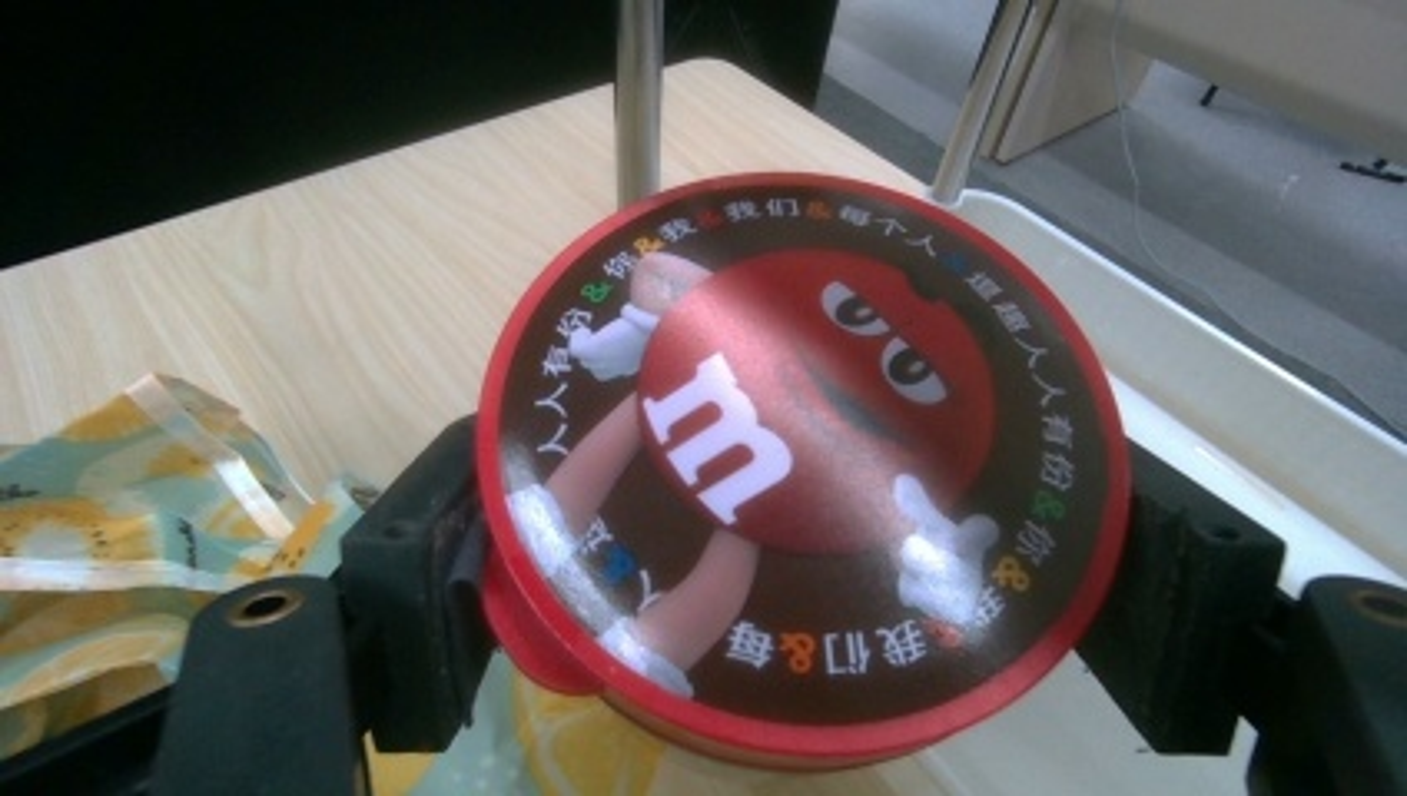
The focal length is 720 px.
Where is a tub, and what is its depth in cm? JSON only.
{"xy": [798, 446], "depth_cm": 7.3}
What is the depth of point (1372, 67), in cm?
109.4
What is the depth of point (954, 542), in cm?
6.9
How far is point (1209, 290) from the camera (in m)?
1.405
